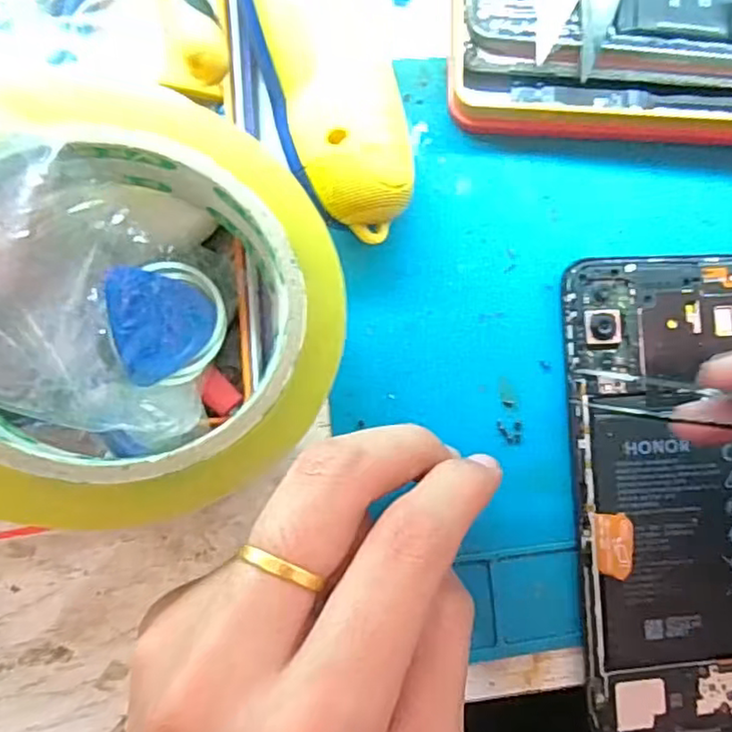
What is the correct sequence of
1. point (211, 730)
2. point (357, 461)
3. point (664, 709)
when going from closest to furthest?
point (211, 730) < point (357, 461) < point (664, 709)

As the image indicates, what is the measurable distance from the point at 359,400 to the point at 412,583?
3.08 inches

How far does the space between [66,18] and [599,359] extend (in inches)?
7.09

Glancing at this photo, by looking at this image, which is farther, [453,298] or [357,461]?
[453,298]

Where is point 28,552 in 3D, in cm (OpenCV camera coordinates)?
(-9.5, 5.6, 21.0)

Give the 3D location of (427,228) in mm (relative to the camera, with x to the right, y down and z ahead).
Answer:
(22, -44, 211)

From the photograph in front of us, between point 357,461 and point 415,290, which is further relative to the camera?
point 415,290

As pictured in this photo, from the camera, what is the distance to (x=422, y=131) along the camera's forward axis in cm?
21.4

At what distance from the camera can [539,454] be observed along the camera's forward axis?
202 millimetres

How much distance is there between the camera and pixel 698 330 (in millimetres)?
195

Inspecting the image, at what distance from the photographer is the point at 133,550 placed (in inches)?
8.15

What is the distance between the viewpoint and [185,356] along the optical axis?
7.26 inches

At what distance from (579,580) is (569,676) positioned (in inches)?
1.26

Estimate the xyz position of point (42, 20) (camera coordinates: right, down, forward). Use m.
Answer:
(-0.084, -0.093, 0.199)

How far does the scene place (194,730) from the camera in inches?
5.10

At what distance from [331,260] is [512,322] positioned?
6.8 centimetres

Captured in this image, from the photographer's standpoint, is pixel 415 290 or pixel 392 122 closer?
pixel 392 122

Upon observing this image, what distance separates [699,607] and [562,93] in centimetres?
17.5

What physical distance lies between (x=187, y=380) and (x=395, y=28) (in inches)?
5.24

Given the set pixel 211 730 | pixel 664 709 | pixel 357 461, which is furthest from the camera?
pixel 664 709

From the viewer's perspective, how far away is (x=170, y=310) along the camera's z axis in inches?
7.13

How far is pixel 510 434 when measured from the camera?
203 mm

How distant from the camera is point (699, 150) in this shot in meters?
0.21
